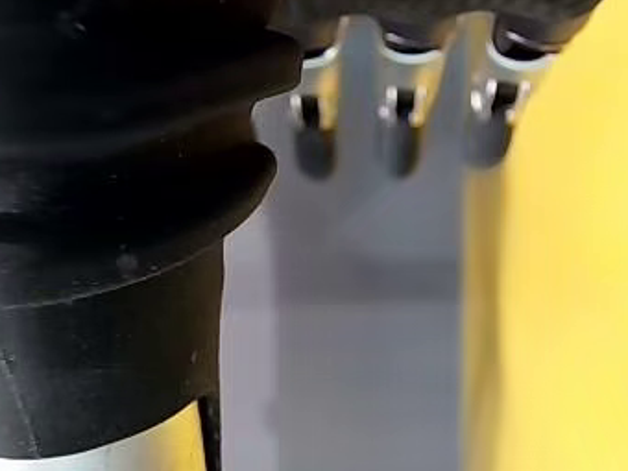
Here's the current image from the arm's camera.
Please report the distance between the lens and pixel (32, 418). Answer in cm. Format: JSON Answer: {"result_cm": 6.7}
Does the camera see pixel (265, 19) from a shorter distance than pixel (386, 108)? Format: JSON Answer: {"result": true}
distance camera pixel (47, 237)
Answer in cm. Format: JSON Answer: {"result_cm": 5.4}
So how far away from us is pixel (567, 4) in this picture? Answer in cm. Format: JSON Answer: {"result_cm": 8.5}
